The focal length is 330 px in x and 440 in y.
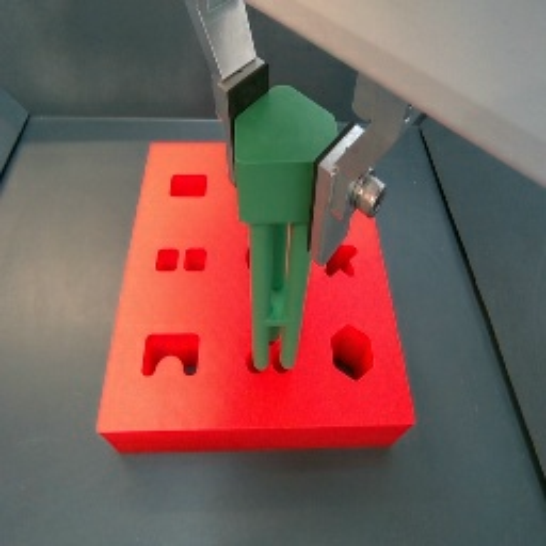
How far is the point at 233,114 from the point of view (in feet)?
0.44

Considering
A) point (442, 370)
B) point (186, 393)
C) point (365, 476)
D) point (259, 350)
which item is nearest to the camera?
point (259, 350)

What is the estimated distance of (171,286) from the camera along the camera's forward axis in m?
0.28

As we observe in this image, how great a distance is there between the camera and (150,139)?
431mm

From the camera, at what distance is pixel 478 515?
262mm

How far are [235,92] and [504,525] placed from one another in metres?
0.31

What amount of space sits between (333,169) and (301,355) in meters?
0.17

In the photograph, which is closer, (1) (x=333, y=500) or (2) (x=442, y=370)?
(1) (x=333, y=500)

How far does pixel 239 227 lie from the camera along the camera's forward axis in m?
0.31

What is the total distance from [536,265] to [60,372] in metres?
0.44

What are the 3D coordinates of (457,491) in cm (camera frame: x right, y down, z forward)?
(15.5, 13.4, 26.8)

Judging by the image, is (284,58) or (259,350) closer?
(259,350)

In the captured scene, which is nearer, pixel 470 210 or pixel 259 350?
pixel 259 350

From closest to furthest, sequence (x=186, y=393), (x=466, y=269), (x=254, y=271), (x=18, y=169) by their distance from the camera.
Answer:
(x=254, y=271), (x=186, y=393), (x=466, y=269), (x=18, y=169)

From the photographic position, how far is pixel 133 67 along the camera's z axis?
1.346 feet

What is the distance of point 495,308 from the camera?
1.081ft

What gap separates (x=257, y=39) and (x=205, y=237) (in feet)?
0.69

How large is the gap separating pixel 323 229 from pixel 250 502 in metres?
0.20

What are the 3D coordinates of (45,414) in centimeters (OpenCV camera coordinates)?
(-18.6, 9.0, 27.7)

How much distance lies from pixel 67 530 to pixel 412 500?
0.27 metres

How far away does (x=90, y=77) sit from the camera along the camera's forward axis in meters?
0.41

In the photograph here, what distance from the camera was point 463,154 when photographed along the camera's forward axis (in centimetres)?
39.3

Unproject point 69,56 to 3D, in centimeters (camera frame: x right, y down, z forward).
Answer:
(-24.0, -19.7, 40.0)
